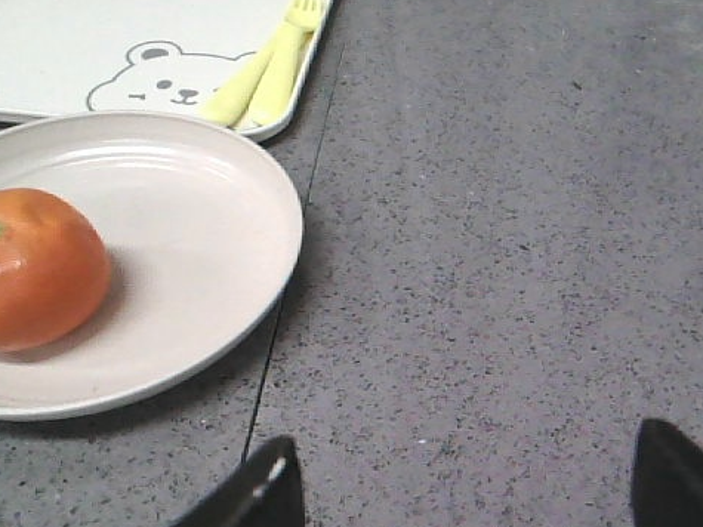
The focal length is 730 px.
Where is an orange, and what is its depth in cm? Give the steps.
Location: (49, 255)
Edges: (51, 194), (51, 341)
Size in the image = 341 - 194 = 147 px
True size: about 6.4 cm
Distance from the camera = focal length * true size / size in the image = 730 * 6.4 / 147 = 31.8 cm
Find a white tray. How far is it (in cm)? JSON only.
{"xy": [96, 22], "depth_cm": 51.3}
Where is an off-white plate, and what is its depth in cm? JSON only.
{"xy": [194, 212], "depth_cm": 39.5}
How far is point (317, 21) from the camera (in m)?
0.52
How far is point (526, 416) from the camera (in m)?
0.33
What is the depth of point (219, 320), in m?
0.34
